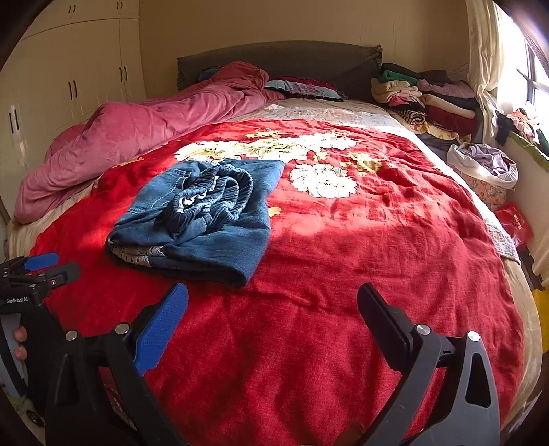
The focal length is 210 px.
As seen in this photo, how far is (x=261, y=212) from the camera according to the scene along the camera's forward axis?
0.238 meters

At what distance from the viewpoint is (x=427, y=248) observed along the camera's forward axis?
19.9 cm

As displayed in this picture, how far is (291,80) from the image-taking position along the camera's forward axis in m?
1.416

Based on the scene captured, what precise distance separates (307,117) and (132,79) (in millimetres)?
2662

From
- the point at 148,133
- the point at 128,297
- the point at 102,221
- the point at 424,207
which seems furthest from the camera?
the point at 148,133

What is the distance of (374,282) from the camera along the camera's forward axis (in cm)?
18.0

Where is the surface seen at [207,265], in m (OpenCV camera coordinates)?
(-0.056, 0.034, 0.176)

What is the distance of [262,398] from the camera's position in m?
0.112

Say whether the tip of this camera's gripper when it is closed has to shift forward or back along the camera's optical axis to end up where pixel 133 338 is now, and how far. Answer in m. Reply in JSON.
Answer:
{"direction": "back", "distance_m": 0.070}

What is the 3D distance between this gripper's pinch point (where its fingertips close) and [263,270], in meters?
0.069

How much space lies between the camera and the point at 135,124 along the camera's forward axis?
1.552ft

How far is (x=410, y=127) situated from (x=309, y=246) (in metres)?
1.522

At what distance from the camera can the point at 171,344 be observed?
0.145 meters

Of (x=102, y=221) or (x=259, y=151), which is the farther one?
(x=259, y=151)

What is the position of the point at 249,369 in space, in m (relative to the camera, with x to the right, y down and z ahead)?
(-0.017, 0.107, 0.130)

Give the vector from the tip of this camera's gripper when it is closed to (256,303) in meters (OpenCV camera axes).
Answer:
(-0.015, 0.031, 0.046)

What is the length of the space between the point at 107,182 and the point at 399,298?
1.836ft

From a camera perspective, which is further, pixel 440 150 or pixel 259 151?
pixel 440 150

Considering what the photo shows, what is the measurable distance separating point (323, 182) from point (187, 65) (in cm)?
243.3

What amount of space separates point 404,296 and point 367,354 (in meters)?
0.070

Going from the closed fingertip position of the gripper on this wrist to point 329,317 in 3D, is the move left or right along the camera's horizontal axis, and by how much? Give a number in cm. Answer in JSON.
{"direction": "right", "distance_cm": 4.6}

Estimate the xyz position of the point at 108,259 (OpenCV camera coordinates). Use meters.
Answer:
(-0.215, 0.044, 0.213)

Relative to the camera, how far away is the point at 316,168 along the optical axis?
361 mm

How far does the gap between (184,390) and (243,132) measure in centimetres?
60.5

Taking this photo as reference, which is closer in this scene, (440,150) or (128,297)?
(128,297)

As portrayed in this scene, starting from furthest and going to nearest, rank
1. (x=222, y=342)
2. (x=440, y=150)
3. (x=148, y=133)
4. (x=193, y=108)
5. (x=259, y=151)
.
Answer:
(x=440, y=150) → (x=193, y=108) → (x=148, y=133) → (x=259, y=151) → (x=222, y=342)

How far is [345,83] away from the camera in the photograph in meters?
1.537
